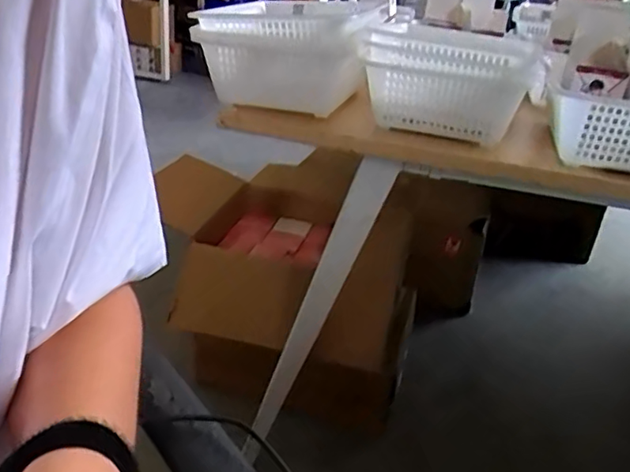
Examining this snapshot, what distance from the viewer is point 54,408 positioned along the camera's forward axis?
328 mm

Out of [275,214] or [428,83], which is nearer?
[428,83]

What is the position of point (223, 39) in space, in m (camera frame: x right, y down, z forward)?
(-0.144, -0.310, 0.911)

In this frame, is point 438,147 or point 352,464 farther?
point 352,464

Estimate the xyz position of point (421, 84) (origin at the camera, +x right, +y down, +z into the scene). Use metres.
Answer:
(0.165, -0.236, 0.898)

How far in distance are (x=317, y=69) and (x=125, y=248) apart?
0.656 metres

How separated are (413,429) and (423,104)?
0.684 metres

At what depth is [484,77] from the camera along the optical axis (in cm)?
87.0

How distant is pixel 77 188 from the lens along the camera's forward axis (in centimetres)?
29.3

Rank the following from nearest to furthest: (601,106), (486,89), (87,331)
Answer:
(87,331), (601,106), (486,89)

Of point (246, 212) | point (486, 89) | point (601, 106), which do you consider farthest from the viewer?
point (246, 212)

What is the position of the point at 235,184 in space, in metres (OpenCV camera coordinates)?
(-0.219, -0.143, 1.604)

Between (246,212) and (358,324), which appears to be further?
(246,212)

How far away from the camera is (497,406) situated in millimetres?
1833

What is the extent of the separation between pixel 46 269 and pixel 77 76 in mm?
102

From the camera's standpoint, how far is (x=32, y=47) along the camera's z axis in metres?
0.248

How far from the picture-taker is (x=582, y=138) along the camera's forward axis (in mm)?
856

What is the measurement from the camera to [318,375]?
1.241 metres

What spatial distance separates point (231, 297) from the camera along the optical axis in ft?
4.067

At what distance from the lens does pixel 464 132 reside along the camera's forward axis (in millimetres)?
917

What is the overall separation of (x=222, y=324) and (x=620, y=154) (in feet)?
2.664

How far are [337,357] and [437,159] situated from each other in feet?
1.654

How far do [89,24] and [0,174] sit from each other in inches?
3.16
